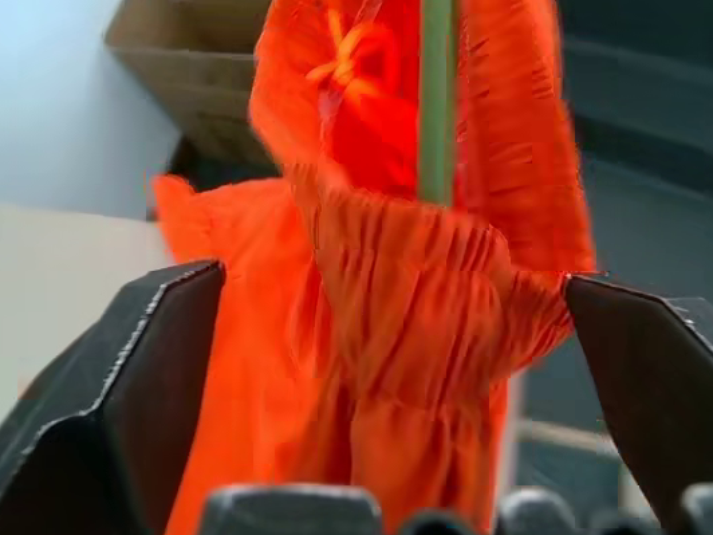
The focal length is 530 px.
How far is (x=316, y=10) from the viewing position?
5.74 inches

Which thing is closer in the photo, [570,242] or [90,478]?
[90,478]

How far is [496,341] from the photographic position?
0.10 m

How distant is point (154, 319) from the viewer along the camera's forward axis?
0.234ft

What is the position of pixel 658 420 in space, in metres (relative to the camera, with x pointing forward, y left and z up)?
(0.078, -0.044, -0.022)

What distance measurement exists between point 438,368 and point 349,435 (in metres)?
0.02

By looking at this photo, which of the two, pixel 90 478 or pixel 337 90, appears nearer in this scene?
pixel 90 478

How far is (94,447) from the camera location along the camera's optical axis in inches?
2.35

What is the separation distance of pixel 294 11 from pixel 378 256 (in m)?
0.09

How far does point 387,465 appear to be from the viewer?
96 millimetres

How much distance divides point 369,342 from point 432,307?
0.042 ft

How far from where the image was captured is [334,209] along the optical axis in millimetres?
94

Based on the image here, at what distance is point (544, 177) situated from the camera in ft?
0.37

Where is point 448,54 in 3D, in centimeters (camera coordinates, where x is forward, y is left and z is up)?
(10.9, -1.9, 4.5)

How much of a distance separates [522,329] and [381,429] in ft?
0.10

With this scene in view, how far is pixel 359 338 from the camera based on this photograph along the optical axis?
9.5cm

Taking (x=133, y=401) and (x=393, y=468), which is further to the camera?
(x=393, y=468)

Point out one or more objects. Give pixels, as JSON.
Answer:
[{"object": "thin grey-olive wire hanger", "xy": [437, 63]}]
